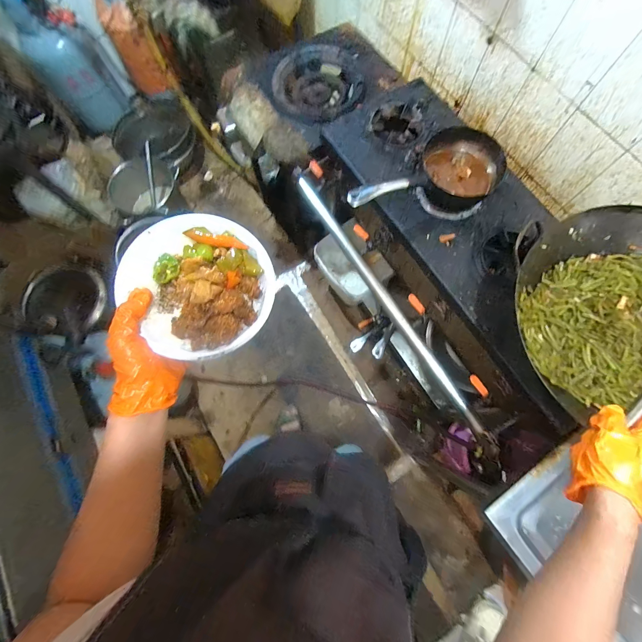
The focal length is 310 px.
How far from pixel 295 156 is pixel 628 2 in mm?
832

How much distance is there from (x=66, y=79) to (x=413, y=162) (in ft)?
6.458

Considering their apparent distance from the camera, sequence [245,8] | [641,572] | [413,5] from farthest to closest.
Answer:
[245,8] → [413,5] → [641,572]

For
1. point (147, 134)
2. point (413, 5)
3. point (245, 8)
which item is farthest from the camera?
point (147, 134)

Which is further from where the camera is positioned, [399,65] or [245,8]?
[245,8]

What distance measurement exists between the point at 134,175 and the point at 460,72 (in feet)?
5.119

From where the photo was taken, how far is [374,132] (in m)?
0.913

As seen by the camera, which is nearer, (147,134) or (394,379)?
(394,379)

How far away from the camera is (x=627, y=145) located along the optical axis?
0.708m

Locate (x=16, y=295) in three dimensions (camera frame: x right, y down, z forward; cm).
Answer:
(-137.2, -11.4, 138.0)

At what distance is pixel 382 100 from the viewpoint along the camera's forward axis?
932mm

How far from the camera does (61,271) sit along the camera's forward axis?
1484 mm

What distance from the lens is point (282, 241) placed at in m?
1.805

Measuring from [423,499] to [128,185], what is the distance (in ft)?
7.150

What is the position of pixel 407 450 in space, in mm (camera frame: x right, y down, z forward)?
(428, 637, 1512)

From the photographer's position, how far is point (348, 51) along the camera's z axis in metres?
1.202

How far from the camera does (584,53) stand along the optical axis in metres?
0.690

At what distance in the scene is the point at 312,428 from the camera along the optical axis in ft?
5.057

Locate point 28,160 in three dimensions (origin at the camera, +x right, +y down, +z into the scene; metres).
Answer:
(-1.083, -0.596, 1.134)

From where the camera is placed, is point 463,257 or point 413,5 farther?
point 413,5

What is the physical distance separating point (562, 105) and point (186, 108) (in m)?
2.002

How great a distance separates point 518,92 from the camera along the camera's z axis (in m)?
0.854

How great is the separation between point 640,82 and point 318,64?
3.309 ft
